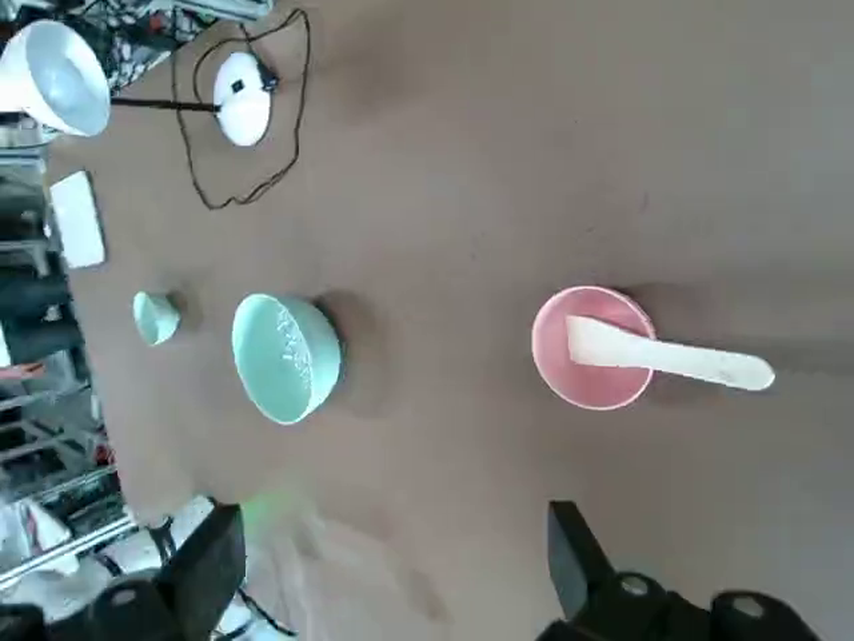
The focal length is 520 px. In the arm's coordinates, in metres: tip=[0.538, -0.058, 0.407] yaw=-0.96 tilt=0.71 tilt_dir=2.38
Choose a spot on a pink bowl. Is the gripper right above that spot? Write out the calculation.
Pink bowl: at (598, 385)
Where the gripper would land: (716, 296)
Gap right in the picture ≈ -0.089 m
Gap up in the picture ≈ -0.096 m
Picture right, in the arm's axes = (cos(yaw), sin(yaw)) = (cos(-0.96), sin(-0.96)) = (0.574, -0.819)
Picture up, in the arm's axes = (-sin(yaw), cos(yaw)) = (0.819, 0.574)
Move = gap right × picture right + gap up × picture up = -0.089 × (0.574, -0.819) + (-0.096) × (0.819, 0.574) = (-0.130, 0.018) m
New position = tip + move = (0.538, -0.058) + (-0.130, 0.018) = (0.408, -0.040) m
Length of the move = √((-0.130)² + 0.018²) = 0.131 m
Lined up (within 0.02 m)? 0.131 ≥ 0.02, so no
